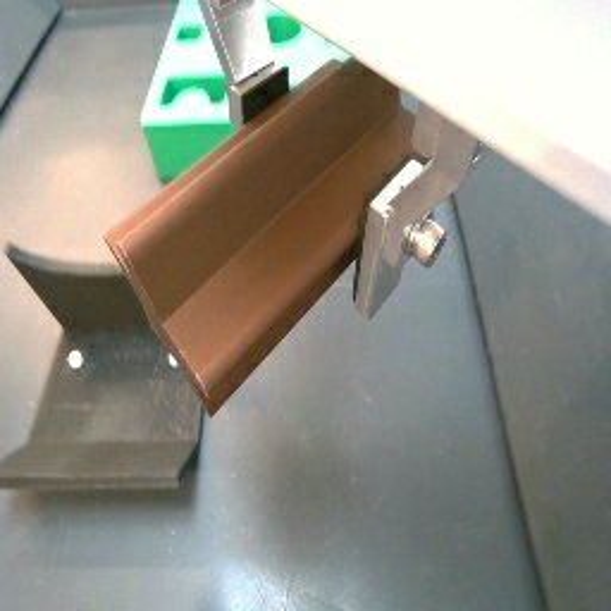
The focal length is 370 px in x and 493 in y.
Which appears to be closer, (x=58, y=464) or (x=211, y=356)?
(x=211, y=356)

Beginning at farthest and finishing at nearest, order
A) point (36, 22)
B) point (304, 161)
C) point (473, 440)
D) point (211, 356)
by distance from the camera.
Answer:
point (36, 22)
point (473, 440)
point (304, 161)
point (211, 356)

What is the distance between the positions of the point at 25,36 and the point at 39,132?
0.496 feet

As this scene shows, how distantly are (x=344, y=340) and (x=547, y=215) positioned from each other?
6.21 inches

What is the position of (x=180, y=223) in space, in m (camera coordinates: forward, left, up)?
(0.103, 0.033, 0.017)

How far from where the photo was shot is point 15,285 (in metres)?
0.323

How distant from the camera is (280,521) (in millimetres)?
231

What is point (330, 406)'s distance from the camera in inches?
10.34

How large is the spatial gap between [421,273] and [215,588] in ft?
0.749

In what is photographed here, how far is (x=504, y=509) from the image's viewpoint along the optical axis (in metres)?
0.228

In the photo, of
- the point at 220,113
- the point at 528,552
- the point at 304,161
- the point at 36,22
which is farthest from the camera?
the point at 36,22

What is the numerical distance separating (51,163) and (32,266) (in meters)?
0.195

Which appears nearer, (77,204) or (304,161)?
(304,161)

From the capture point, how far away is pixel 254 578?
218 mm

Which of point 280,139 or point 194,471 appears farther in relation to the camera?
point 194,471

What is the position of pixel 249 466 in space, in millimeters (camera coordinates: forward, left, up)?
(247, 33, -80)

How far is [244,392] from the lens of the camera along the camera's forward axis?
0.270m

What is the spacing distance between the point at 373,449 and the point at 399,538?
43 mm

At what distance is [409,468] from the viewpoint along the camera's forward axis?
0.793 ft

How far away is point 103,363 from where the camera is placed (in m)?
0.277

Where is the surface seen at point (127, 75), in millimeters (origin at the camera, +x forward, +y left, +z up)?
(461, 213, 216)

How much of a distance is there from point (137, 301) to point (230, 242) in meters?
0.183

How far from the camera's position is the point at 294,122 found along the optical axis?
0.401 feet
